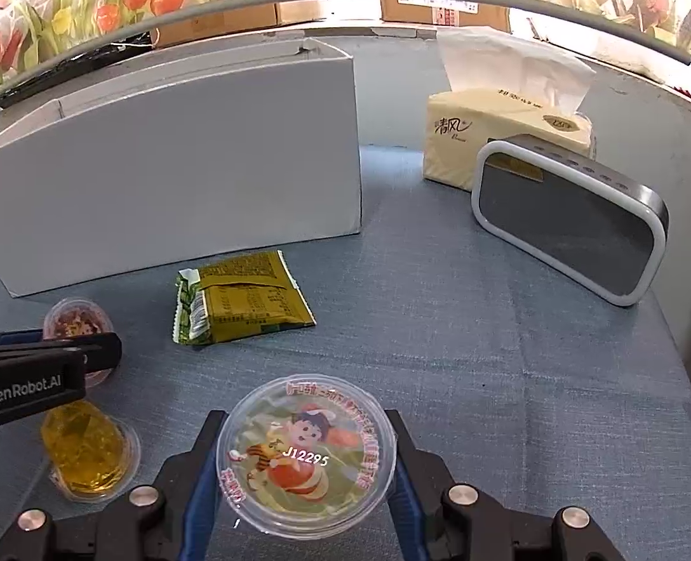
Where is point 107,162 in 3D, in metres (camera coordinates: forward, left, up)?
(0.192, 0.137, 0.074)

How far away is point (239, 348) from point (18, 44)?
28.48 inches

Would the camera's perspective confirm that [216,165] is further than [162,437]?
Yes

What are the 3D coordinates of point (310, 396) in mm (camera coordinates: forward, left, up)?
(102, 9, -31)

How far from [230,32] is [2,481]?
24.07 inches

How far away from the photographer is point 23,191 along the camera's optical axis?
0.602 ft

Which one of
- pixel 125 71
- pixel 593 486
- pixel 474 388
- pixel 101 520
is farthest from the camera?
pixel 125 71

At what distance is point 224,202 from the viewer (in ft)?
0.75

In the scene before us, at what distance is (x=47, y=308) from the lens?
0.22 meters

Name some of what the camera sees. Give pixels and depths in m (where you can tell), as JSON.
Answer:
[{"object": "tissue box", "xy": [497, 136]}, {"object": "cartoon lid", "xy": [307, 464], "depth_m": 0.087}]

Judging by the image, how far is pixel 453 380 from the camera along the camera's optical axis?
0.17 metres

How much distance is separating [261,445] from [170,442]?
0.08 meters

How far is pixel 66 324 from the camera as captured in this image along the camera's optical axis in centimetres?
16.0

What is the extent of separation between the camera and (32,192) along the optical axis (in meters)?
0.19

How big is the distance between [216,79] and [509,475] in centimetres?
23.3

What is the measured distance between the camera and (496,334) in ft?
0.63

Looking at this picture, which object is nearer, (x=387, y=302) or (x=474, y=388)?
(x=474, y=388)

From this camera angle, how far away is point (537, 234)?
0.23 m
